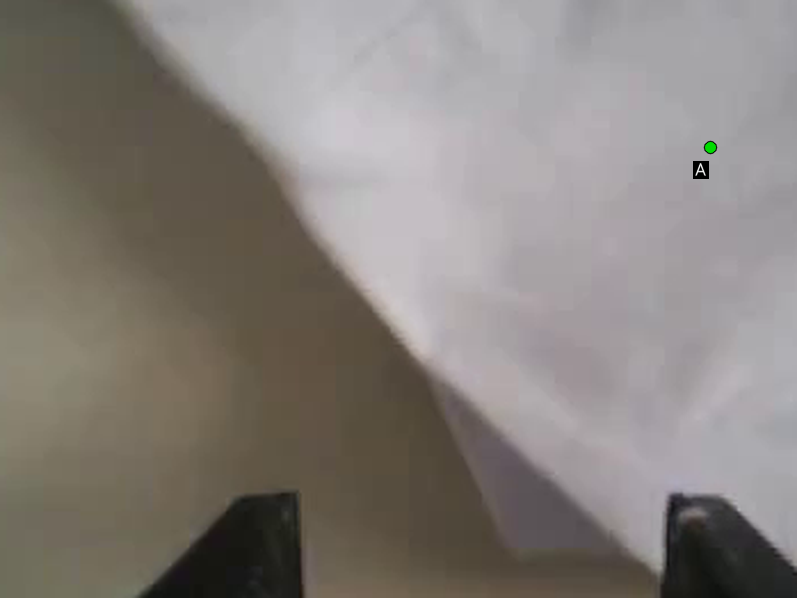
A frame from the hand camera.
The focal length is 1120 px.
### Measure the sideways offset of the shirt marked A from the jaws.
Right 3.0 centimeters.

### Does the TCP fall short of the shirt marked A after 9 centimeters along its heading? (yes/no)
No.

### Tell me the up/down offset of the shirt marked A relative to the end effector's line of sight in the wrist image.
Up 3.4 centimeters.

